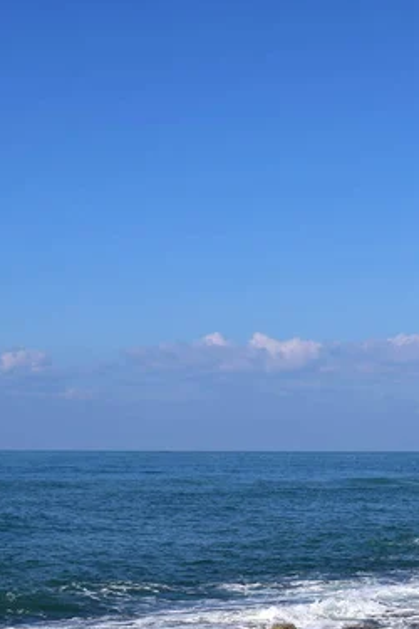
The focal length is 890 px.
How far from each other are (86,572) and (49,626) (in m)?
7.57

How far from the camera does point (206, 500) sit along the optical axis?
187 ft

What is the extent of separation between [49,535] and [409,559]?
14954 millimetres

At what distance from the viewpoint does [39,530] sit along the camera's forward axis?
128 feet

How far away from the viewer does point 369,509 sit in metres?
52.8

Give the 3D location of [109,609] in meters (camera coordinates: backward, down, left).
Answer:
(-22.92, 7.76, 2.61)

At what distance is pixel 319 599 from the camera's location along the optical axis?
2441 cm

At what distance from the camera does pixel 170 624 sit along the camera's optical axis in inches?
816

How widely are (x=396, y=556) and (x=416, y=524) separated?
11.9 m

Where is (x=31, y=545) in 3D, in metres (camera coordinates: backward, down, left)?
(-34.15, 9.07, 6.97)

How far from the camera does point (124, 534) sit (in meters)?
38.3

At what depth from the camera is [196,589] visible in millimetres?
26149

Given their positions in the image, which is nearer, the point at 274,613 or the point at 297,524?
the point at 274,613

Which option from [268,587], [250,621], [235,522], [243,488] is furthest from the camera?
[243,488]

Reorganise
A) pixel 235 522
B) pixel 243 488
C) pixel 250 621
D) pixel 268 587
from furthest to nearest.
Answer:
pixel 243 488, pixel 235 522, pixel 268 587, pixel 250 621

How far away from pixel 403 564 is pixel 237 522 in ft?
40.9

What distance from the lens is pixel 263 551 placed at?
112 feet

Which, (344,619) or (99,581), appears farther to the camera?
(99,581)

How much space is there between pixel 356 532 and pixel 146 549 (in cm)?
1187

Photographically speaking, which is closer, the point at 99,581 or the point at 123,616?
the point at 123,616

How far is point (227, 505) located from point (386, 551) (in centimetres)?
1836

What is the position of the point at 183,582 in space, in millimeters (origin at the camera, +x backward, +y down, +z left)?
(-27258, 8366, 806)

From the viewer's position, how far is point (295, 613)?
22.1 metres
